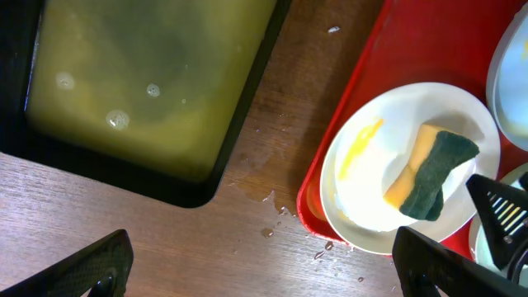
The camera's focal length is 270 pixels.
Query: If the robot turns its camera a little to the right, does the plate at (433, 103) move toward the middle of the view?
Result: Yes.
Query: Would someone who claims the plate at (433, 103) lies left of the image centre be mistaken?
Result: Yes.
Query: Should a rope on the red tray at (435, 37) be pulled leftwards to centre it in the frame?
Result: Yes.
